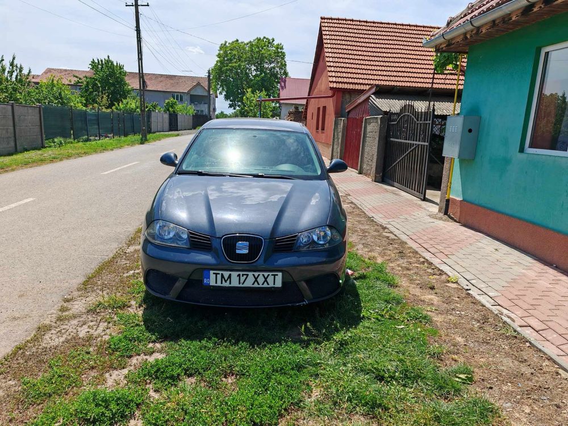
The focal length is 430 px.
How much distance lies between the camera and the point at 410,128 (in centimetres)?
1035

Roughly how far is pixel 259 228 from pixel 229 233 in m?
0.23

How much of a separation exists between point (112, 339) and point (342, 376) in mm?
1675

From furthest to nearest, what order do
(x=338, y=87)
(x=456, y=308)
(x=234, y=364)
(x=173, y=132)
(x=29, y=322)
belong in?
(x=173, y=132)
(x=338, y=87)
(x=456, y=308)
(x=29, y=322)
(x=234, y=364)

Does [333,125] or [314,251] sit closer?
[314,251]

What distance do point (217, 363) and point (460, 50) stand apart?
24.4ft

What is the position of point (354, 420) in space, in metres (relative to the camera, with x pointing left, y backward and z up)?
(-0.40, -2.39, -1.16)

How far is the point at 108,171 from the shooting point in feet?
41.4

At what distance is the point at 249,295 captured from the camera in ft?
10.7

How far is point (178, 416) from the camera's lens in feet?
7.61

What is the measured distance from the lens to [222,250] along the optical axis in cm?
318

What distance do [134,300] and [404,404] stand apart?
2.49 meters

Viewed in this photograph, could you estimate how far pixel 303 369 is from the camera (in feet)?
9.27

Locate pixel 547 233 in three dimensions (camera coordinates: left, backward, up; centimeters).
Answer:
(-327, -527, -26)

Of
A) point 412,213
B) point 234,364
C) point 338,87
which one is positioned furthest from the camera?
point 338,87

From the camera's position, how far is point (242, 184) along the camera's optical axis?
3.92 metres

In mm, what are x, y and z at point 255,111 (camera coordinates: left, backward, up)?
(3715, -56219, 13396)

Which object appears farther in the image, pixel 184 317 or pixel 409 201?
pixel 409 201

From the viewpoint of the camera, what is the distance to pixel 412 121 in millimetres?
10188

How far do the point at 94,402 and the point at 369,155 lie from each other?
11981 millimetres

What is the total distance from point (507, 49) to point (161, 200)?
5.66 m

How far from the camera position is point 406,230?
6875 mm

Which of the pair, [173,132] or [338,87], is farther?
[173,132]
